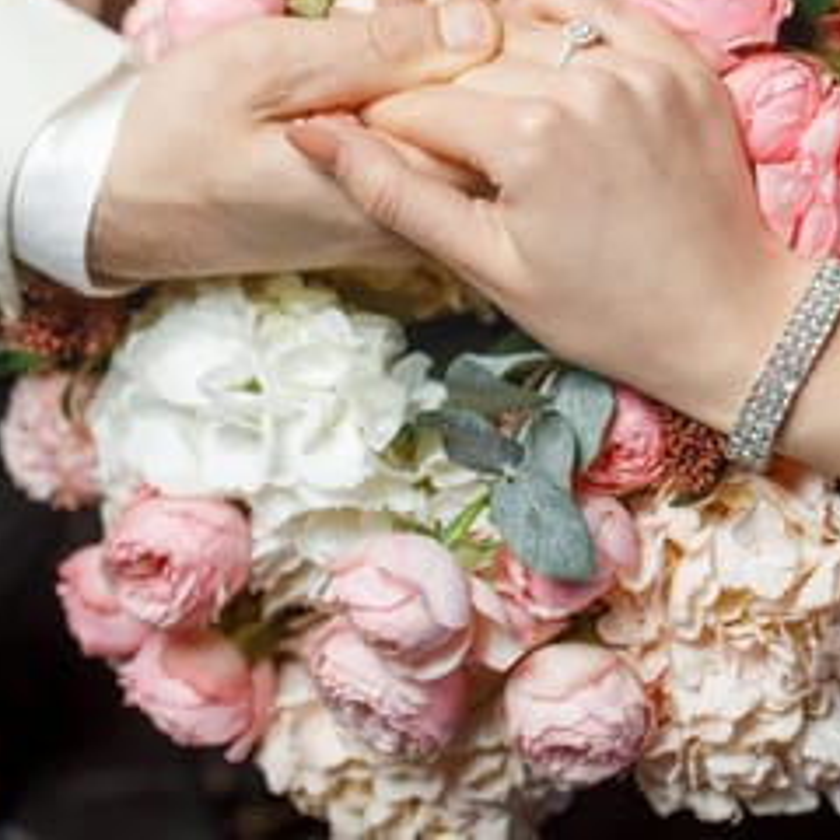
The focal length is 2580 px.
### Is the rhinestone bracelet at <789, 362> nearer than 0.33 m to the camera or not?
no

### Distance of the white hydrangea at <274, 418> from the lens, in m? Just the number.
0.695

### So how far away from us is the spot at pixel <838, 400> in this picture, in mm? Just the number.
689

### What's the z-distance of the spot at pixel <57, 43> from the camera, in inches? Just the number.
28.8

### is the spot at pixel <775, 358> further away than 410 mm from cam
yes

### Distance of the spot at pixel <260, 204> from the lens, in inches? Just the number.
27.6

